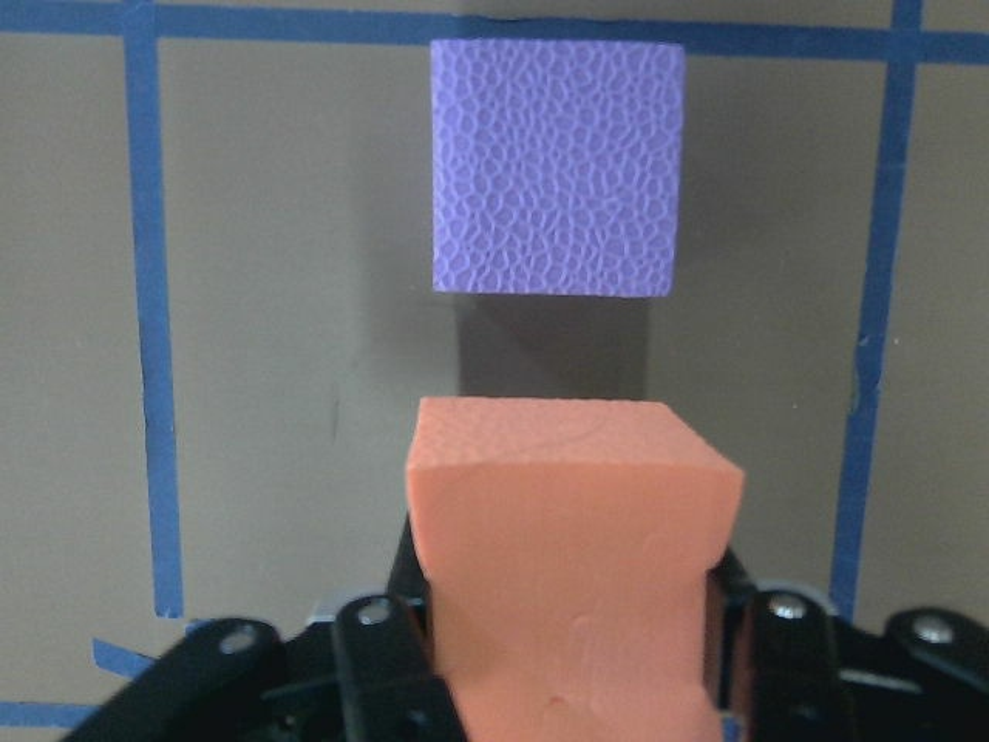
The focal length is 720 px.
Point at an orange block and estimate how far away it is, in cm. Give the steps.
Position in the image: (572, 518)
Edges: (424, 569), (706, 569)
Size in pixels = 706 - 424 = 282 px
Actual size: about 5.1 cm
Distance from the camera = focal length * actual size / size in pixels = 720 * 5.1 / 282 = 13.0 cm
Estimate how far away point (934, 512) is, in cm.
25.7
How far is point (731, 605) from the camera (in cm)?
12.0
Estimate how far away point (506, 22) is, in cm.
22.7
